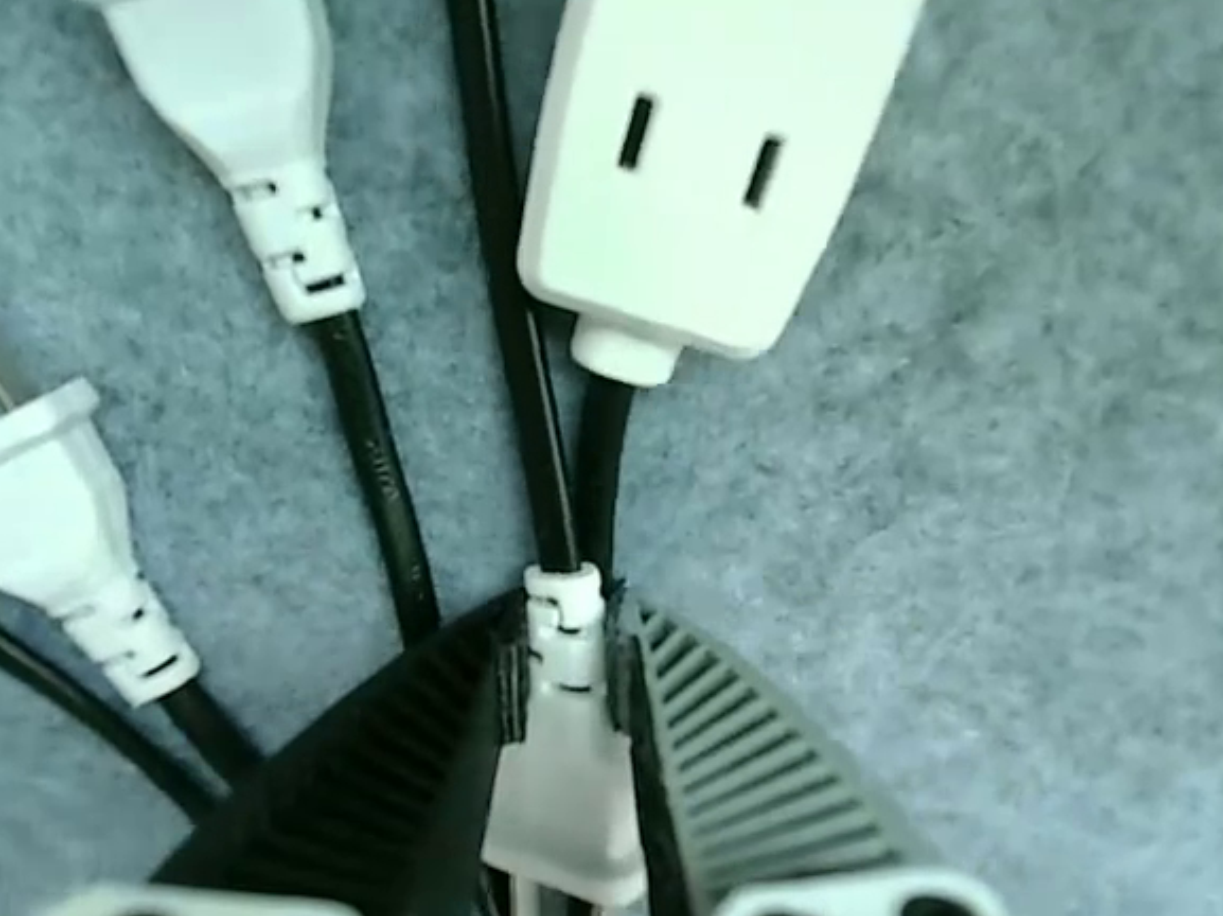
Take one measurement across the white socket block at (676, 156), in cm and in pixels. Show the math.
Physical size: about 3.0 cm
Endpoints: (540, 125), (845, 195)
Size in pixels = sqrt((845 - 540)^2 + (195 - 125)^2) = 313 px
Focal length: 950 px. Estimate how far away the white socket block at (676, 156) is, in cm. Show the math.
Depth = focal length * physical size / size in pixels = 950 * 3.0 / 313 = 9.1 cm
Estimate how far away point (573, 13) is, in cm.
8.7
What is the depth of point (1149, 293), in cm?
11.1
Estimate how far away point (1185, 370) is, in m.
0.11
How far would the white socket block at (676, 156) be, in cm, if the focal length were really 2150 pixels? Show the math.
Depth = focal length * physical size / size in pixels = 2150 * 3.0 / 313 = 20.6 cm
